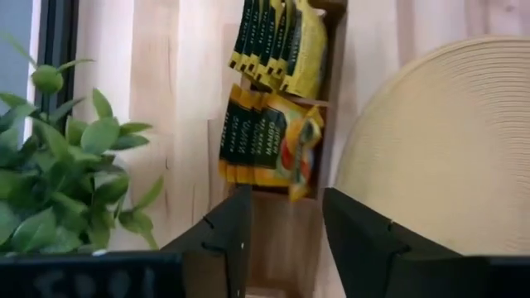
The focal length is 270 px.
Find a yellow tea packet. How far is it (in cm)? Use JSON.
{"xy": [304, 133], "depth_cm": 19.8}
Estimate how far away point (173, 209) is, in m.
0.248
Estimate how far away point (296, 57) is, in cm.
18.6
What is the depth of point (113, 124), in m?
0.150
